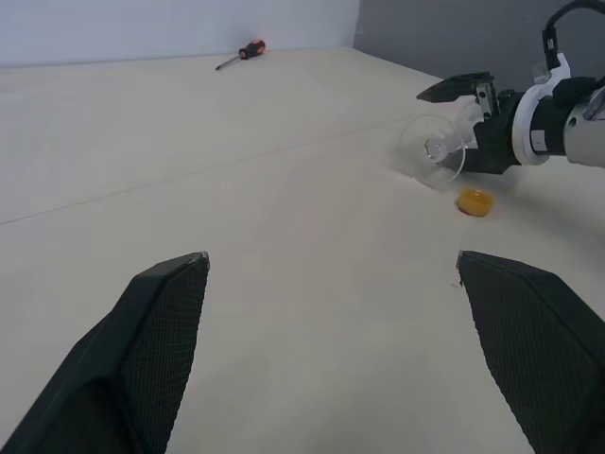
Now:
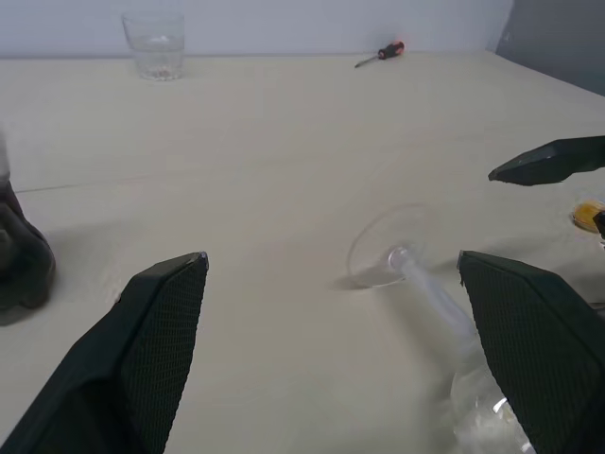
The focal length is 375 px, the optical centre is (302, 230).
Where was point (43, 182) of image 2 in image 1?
out of view
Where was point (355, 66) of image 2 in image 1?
[217, 68]
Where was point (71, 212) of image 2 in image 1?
out of view
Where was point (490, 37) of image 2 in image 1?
[346, 32]
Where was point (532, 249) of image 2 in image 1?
[429, 245]
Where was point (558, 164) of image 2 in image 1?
moved
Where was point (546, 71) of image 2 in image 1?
[401, 62]
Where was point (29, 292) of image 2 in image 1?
out of view
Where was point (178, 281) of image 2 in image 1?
on the gripper
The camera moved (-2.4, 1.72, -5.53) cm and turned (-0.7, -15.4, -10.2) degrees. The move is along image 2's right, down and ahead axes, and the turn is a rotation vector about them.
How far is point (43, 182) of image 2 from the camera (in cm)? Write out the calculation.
In image 1: out of view, so can't triangulate
Estimated depth ≈ 32.0 cm
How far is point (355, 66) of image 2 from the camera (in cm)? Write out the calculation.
In image 1: (217, 68)
Lens distortion: small
Corrected for the turn = (217, 68) rotated by (0.7, 15.4, 10.2) degrees = (349, 61)
Disparity in x = 349 - 355 = -6 px, too small to triangulate
Estimated depth ≈ 67.2 cm
